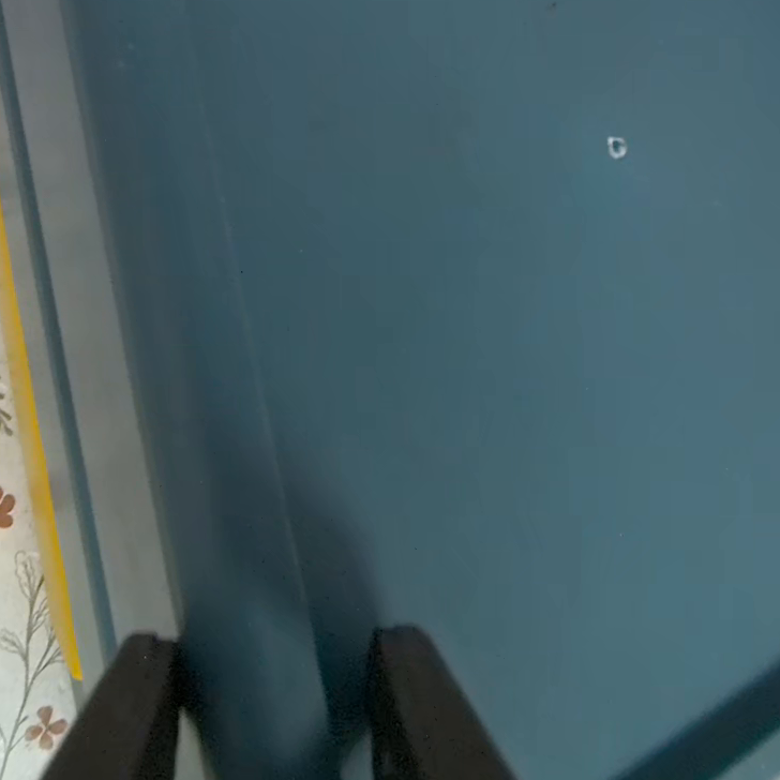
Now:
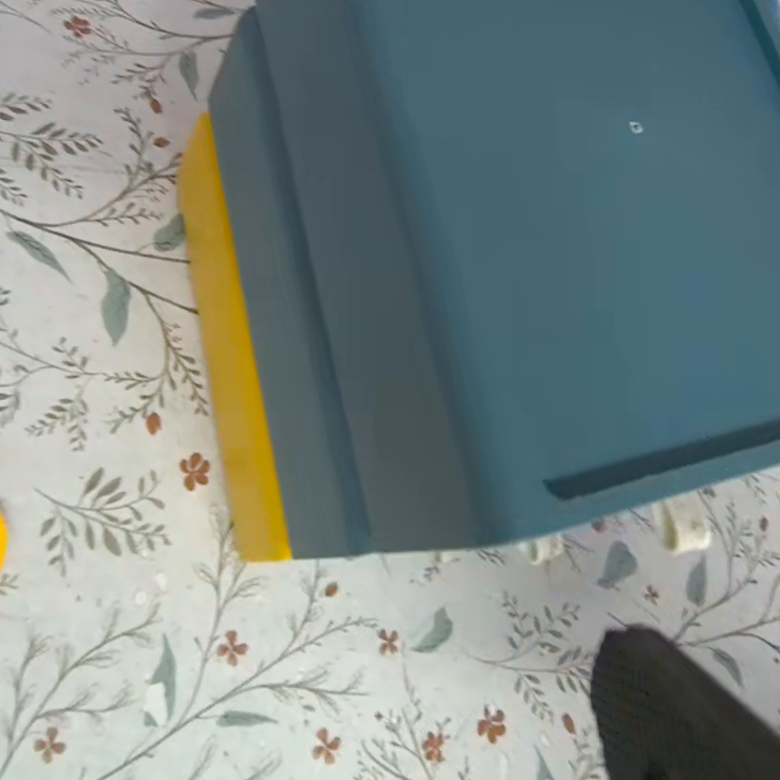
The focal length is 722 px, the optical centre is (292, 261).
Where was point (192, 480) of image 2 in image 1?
out of view
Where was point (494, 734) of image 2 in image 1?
hidden
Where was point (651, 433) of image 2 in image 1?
[605, 761]
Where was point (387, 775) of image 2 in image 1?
out of view
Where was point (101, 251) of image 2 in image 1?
out of view
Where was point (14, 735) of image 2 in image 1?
out of view
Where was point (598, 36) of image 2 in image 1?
out of view
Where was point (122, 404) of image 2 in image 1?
out of view
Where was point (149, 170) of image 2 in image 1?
out of view
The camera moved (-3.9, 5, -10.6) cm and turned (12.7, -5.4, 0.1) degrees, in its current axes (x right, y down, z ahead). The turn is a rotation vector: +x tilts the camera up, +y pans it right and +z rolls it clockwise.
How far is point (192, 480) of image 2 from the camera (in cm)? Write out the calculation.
Same point in image 1: out of view, so can't triangulate
Depth ~ 36.4 cm
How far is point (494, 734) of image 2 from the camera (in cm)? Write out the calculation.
Same point in image 1: hidden, so can't triangulate
Depth ~ 36.6 cm
